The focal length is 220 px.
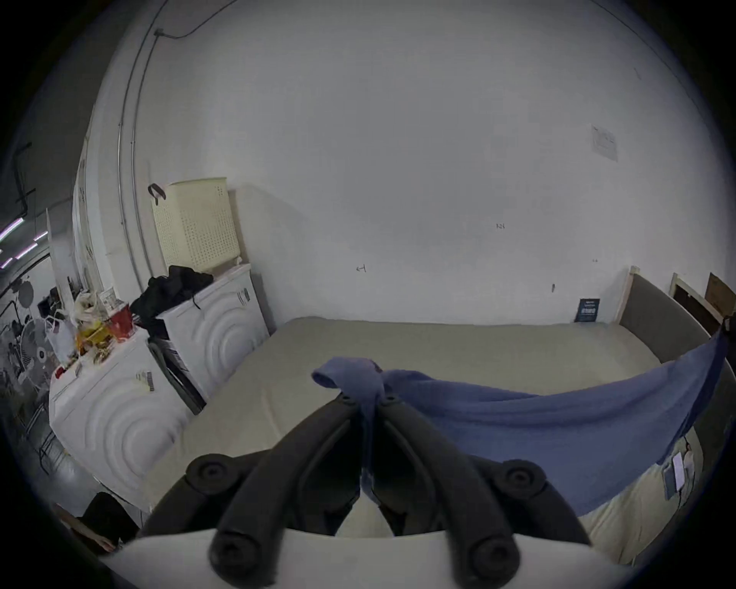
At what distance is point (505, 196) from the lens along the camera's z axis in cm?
73.4

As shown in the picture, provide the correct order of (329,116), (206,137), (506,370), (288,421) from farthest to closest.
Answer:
1. (206,137)
2. (329,116)
3. (506,370)
4. (288,421)

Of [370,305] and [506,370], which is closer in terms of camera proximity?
[506,370]

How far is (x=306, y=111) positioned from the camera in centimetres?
75.1

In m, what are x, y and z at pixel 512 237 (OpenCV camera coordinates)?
(0.630, -0.255, 0.796)

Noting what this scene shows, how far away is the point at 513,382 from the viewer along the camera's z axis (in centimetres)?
60.4

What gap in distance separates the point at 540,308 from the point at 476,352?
48.1 centimetres

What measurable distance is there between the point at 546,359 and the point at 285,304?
1.364 meters

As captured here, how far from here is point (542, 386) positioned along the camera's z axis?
0.546 meters

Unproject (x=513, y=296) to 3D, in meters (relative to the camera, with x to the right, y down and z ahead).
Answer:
(0.697, 0.007, 0.899)

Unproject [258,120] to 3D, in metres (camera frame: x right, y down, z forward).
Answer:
(-0.575, -0.914, 0.795)

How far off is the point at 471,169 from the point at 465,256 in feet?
1.243

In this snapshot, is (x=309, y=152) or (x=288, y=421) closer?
(x=288, y=421)

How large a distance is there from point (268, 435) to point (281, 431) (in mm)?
45

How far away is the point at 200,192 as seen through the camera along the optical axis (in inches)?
29.25

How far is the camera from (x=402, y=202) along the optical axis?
0.861 m

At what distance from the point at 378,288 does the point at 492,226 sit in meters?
0.602

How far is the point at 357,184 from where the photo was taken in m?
0.870

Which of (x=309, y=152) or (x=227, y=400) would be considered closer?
(x=227, y=400)

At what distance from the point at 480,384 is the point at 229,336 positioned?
3.538 ft

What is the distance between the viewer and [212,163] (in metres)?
0.947

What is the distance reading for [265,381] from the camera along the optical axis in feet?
2.381

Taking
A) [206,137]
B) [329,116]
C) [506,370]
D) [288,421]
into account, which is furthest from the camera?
[206,137]
